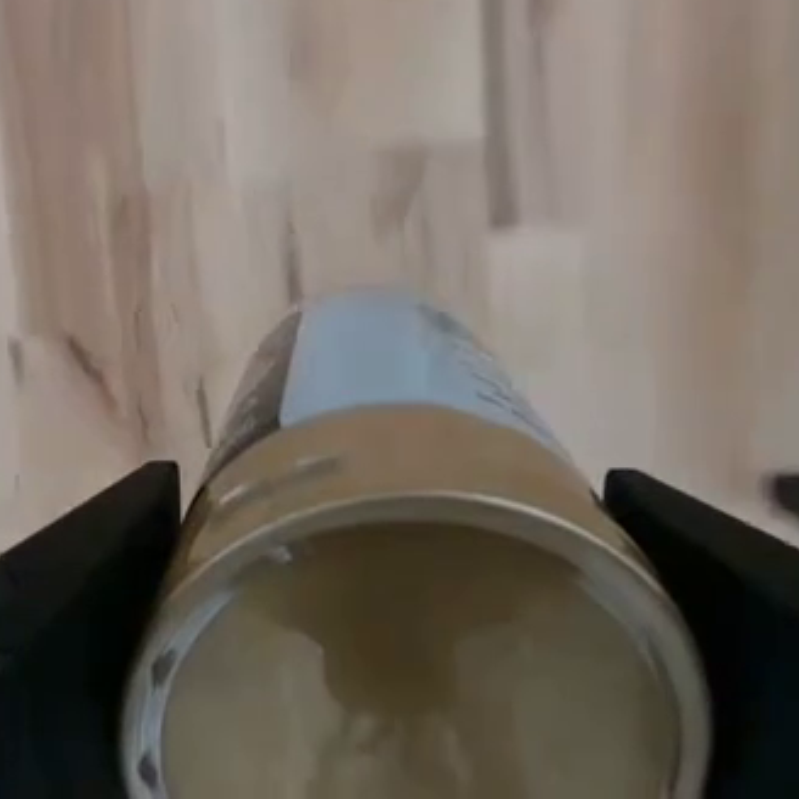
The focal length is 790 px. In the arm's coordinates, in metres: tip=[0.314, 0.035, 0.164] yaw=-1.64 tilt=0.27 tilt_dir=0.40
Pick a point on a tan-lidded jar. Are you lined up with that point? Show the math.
Tan-lidded jar: pixel (405, 568)
Spot straight below the gripper: (398, 501)
Gap right in the picture ≈ 0.002 m
Gap up in the picture ≈ 0.003 m
Picture right, in the arm's axes = (cos(yaw), sin(yaw)) = (cos(-1.64), sin(-1.64)) = (-0.069, -0.998)
Picture up, in the arm's axes = (-sin(yaw), cos(yaw)) = (0.998, -0.069)
Move = gap right × picture right + gap up × picture up = 0.002 × (-0.069, -0.998) + 0.003 × (0.998, -0.069) = (0.003, -0.002) m
New position = tip + move = (0.314, 0.035) + (0.003, -0.002) = (0.317, 0.033) m
Length of the move = √(0.003² + (-0.002)²) = 0.004 m
Lined up (within 0.02 m)? 0.004 < 0.02, so yes
